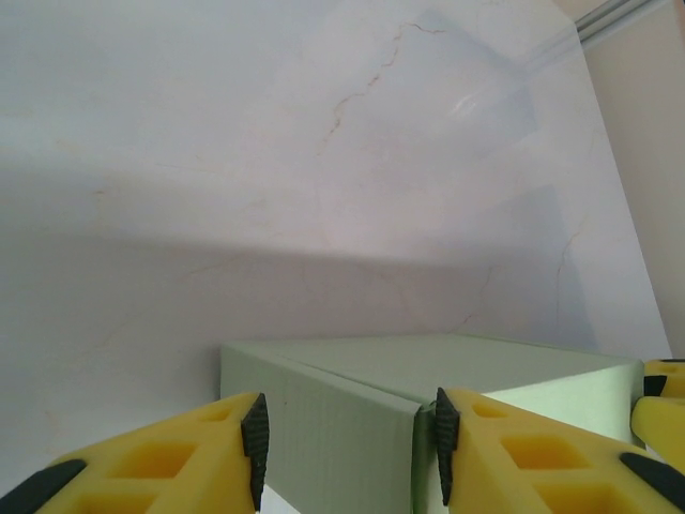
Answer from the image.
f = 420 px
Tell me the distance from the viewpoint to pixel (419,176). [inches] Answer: 11.6
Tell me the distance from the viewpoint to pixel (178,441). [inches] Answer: 2.8
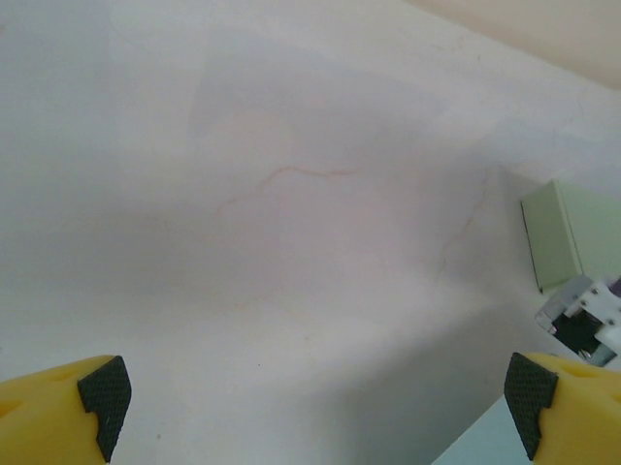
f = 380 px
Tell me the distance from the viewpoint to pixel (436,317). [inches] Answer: 11.6
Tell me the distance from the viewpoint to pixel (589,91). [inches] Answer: 22.9
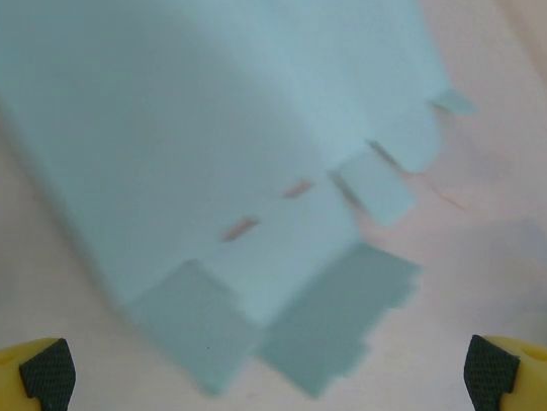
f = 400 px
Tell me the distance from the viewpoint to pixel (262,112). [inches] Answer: 8.1
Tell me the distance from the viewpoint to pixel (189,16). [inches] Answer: 7.4
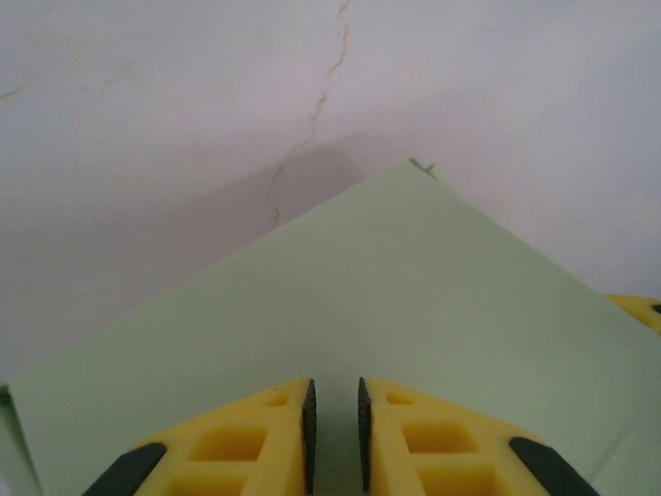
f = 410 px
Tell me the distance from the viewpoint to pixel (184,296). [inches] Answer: 4.6
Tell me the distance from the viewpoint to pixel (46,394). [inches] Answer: 3.9
